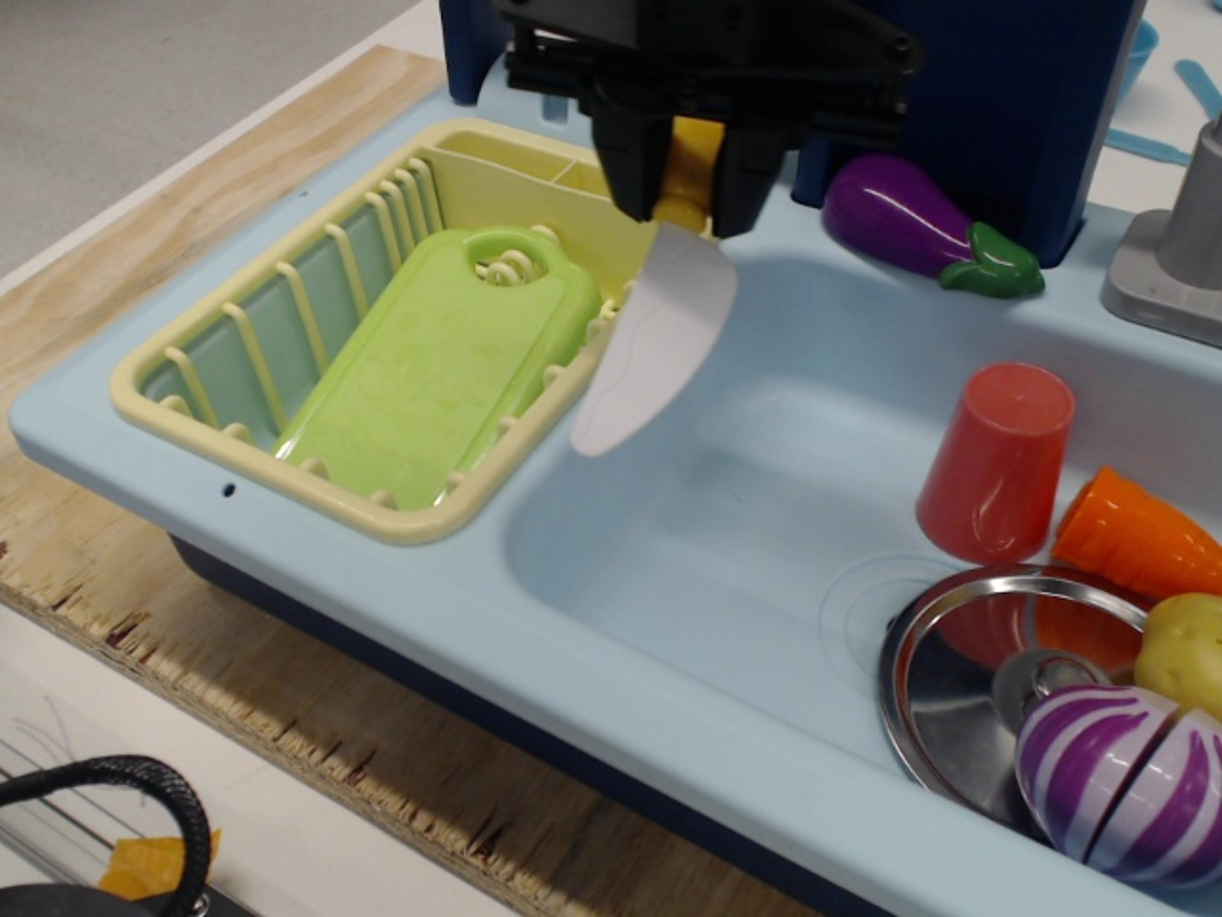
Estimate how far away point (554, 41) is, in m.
0.30
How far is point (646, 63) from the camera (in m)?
0.29
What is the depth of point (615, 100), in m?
0.28
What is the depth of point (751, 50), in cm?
26.2
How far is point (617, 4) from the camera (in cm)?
27.6
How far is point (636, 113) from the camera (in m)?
0.28
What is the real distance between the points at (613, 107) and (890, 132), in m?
0.07
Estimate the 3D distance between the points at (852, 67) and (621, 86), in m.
0.06
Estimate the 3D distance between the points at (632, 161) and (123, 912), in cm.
21.8
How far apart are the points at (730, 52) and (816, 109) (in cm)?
3.1
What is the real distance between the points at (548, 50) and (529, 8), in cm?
1.9
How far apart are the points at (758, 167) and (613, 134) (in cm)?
3.8
